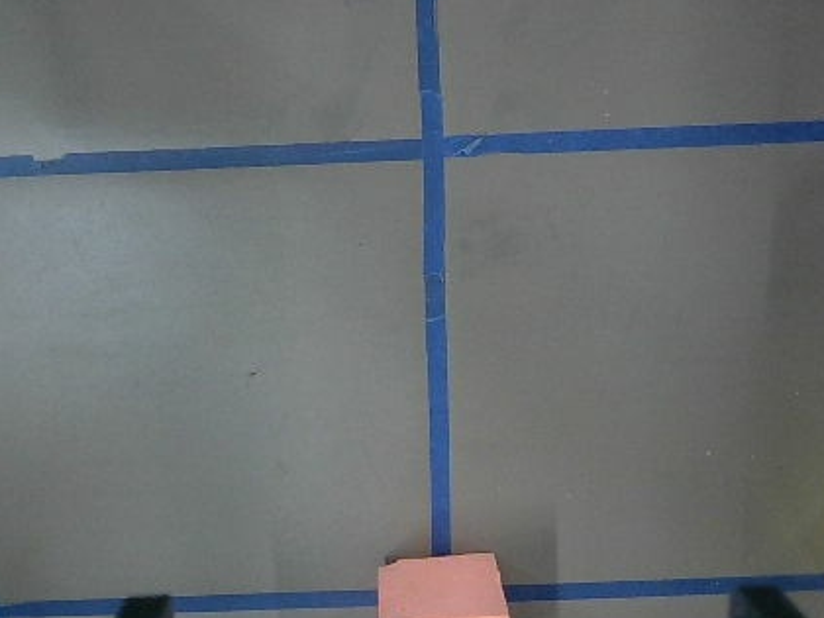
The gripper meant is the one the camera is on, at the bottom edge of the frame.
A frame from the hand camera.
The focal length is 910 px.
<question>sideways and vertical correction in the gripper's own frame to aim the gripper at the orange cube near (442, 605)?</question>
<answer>right by 18 mm, down by 128 mm</answer>
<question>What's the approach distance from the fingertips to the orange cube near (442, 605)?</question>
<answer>267 mm</answer>
